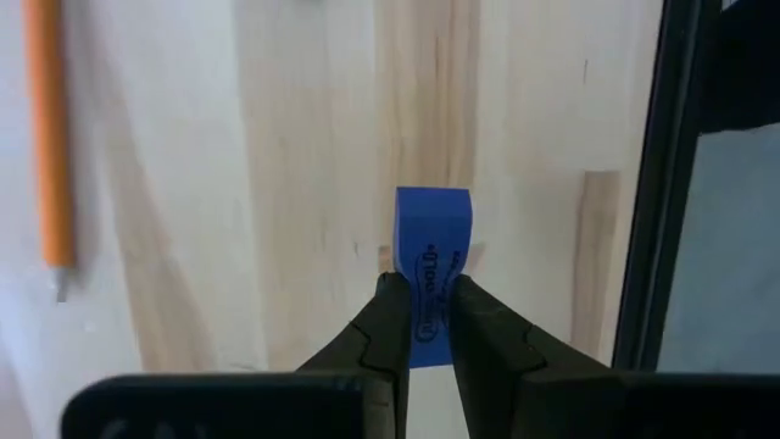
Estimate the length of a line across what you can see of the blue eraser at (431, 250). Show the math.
Physical size: about 4.5 cm
Endpoints: (426, 365), (434, 188)
Size in pixels = sqrt((434 - 426)^2 + (365 - 188)^2) = 177 px
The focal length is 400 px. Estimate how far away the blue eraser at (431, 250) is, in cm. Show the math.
Depth = focal length * physical size / size in pixels = 400 * 4.5 / 177 = 10.2 cm
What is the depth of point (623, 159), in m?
0.150
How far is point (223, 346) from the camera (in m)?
0.146
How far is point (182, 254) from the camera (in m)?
0.137
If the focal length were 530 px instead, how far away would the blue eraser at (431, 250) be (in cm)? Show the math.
Depth = focal length * physical size / size in pixels = 530 * 4.5 / 177 = 13.5 cm
